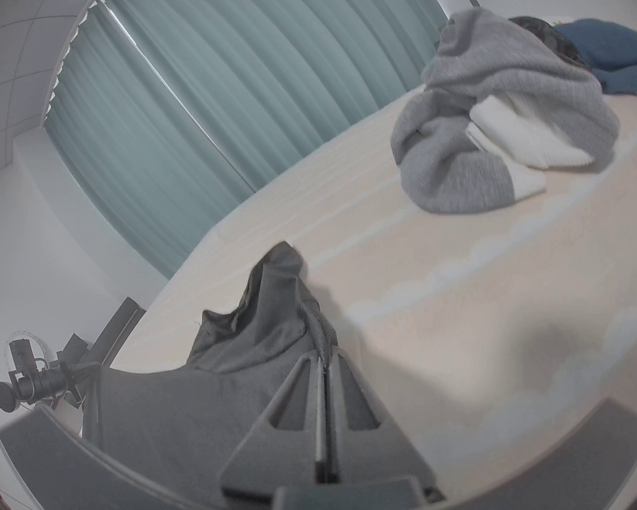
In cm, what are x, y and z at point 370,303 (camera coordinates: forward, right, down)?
(12.2, 3.2, 3.0)

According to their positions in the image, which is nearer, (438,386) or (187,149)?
(438,386)

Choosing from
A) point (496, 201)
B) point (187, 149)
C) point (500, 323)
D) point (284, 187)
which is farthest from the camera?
point (187, 149)

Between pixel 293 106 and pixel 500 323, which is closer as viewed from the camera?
pixel 500 323

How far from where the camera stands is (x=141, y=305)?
1.72 metres

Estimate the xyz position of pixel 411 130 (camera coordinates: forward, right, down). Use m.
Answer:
(0.184, 0.100, -0.133)

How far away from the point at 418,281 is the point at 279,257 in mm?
137

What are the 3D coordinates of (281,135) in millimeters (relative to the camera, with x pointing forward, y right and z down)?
(1158, -238, -748)

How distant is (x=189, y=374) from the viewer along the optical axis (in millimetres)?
153

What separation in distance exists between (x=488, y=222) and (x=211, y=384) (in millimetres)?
224

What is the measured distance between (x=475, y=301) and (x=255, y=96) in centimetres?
142.0

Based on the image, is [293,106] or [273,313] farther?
[293,106]

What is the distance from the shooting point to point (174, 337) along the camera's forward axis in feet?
0.94

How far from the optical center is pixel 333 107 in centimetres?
104.0

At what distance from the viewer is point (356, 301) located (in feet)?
0.43

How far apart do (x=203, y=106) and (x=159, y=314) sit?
4.222ft

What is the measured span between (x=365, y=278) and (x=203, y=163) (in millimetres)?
1572

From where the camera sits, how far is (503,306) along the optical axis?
0.07 m

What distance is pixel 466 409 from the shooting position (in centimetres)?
5.6

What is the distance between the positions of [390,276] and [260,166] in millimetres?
1381

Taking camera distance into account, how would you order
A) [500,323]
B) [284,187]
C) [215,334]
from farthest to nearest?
1. [284,187]
2. [215,334]
3. [500,323]

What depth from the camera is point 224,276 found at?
0.34 metres

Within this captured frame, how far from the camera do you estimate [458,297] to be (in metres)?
0.09
